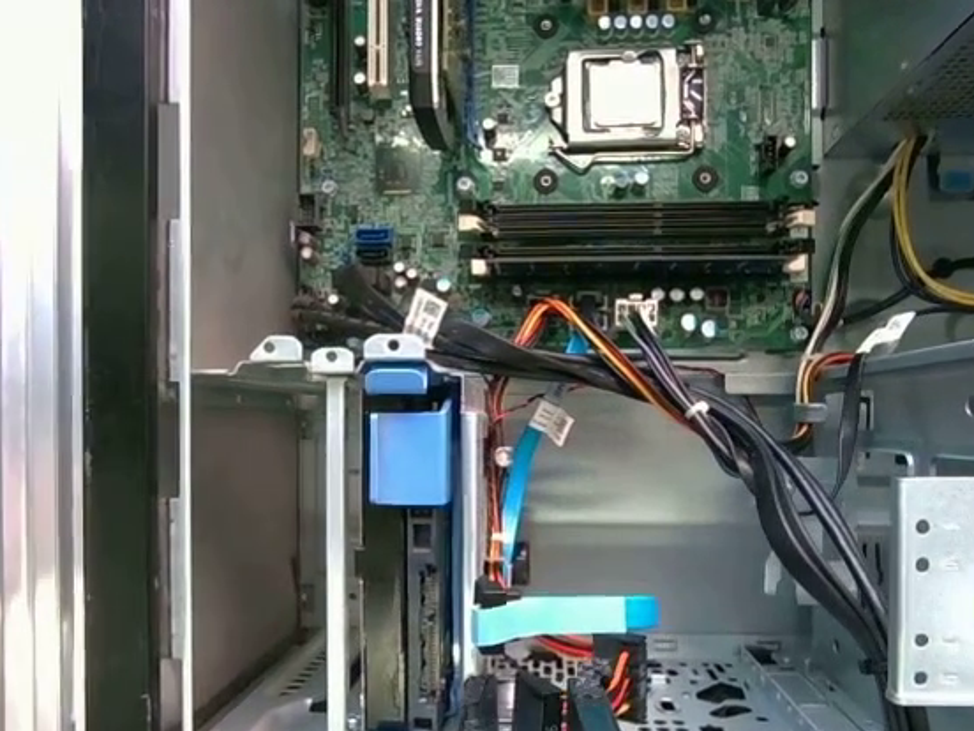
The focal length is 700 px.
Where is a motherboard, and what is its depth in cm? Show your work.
Pixel: (604, 154)
Edge pixels: (300, 176), (812, 176)
Span in the image = 812 - 300 = 512 px
True span ≈ 24.3 cm
Distance = focal length * true span / span in the image = 700 * 24.3 / 512 = 33.2 cm
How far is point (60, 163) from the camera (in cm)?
36.8
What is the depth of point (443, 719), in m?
0.21
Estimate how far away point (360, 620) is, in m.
0.20
